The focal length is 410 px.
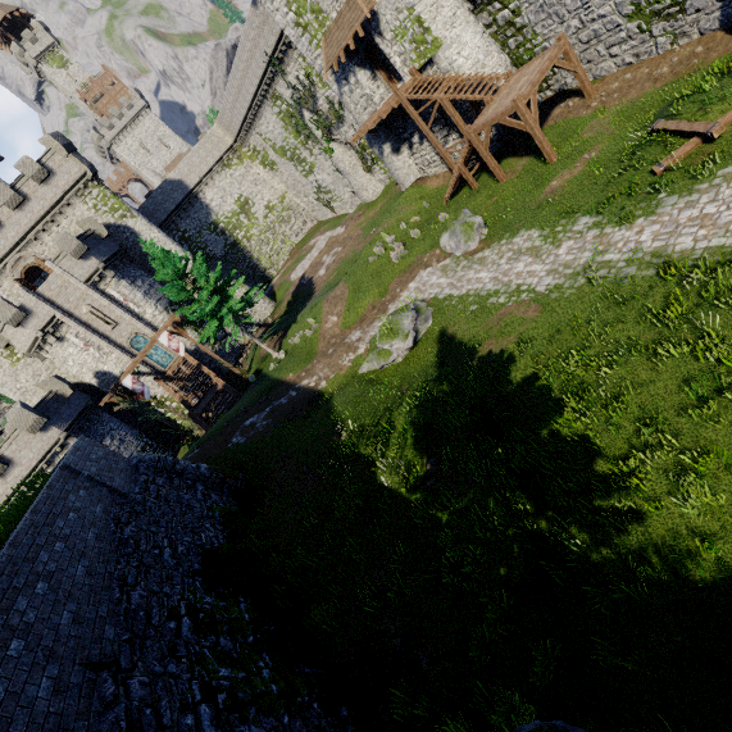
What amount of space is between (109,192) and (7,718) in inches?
1672

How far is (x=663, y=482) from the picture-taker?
7.73 metres

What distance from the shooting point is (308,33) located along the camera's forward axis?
2555 centimetres

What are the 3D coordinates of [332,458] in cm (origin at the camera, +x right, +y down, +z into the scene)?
(-115, 319, 1414)

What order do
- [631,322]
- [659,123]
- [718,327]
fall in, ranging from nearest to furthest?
[718,327] → [631,322] → [659,123]

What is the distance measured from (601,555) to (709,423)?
324cm

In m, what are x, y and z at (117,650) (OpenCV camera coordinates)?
(-4.27, 4.88, 7.02)

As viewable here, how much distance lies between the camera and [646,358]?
9542mm

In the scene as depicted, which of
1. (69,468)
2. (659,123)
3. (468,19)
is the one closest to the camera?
(69,468)

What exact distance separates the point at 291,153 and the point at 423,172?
20917 mm

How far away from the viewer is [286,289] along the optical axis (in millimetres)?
43604

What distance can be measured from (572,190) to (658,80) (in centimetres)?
556

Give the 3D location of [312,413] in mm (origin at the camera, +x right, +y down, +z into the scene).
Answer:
(-2585, 2275, 19667)

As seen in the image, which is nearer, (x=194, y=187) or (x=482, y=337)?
(x=482, y=337)

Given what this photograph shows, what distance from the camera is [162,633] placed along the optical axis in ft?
26.1

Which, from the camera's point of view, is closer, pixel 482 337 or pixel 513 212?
pixel 482 337

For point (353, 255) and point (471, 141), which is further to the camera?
point (353, 255)

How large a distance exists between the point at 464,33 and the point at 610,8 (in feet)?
21.8

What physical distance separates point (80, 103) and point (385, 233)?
79.2m

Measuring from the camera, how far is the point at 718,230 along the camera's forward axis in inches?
405

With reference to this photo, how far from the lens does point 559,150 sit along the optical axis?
60.9 ft

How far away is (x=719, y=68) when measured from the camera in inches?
547

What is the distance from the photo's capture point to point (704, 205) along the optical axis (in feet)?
36.3
